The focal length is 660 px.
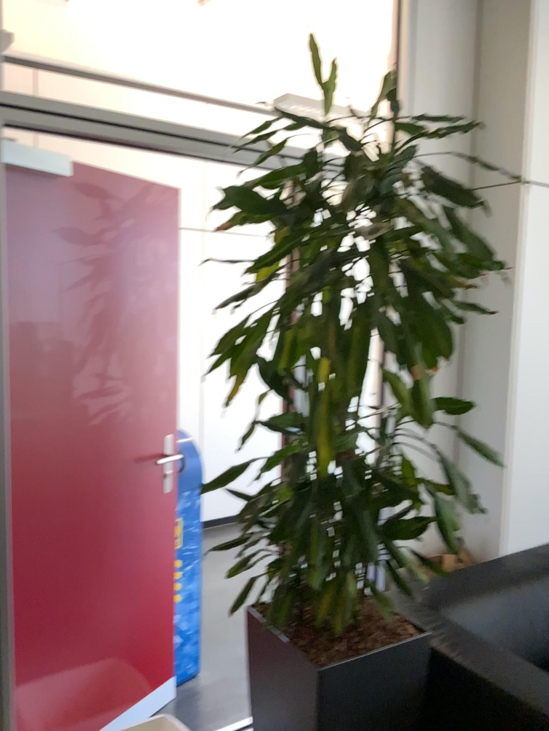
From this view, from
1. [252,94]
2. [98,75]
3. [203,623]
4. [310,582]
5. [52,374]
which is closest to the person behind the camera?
[310,582]

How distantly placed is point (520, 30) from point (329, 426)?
1.91 m

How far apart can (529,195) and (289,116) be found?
133 centimetres

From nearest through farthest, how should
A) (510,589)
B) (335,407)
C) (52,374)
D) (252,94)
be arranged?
1. (335,407)
2. (52,374)
3. (510,589)
4. (252,94)

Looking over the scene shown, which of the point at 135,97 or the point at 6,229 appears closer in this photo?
the point at 6,229

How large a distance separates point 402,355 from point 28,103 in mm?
1237

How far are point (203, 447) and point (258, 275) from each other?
3045mm

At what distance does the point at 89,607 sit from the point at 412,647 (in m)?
1.15

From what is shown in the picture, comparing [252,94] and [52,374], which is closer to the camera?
[52,374]

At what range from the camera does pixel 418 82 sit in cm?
259

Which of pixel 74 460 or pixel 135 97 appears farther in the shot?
pixel 135 97

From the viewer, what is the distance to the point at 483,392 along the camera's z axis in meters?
2.73

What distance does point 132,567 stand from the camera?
252 centimetres

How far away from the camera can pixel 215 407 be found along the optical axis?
466 cm

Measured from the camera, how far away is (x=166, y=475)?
2.68m

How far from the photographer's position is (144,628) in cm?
260

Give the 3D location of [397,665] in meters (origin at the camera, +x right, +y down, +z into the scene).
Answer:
(0.34, 0.83, 1.82)

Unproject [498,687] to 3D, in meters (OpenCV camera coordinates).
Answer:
(0.60, 0.86, 1.77)

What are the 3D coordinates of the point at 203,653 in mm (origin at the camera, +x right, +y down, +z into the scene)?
(-341, 1380, 3146)

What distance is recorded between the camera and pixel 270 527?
5.44 feet

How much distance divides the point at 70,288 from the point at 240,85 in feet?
9.73

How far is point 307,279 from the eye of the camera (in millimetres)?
1674

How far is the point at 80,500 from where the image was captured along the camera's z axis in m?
2.26
